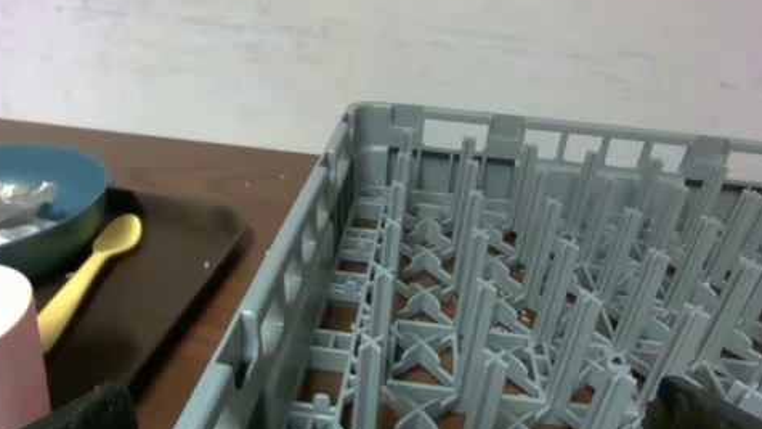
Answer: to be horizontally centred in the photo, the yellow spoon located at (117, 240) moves right.
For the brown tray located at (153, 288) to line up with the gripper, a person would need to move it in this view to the right.
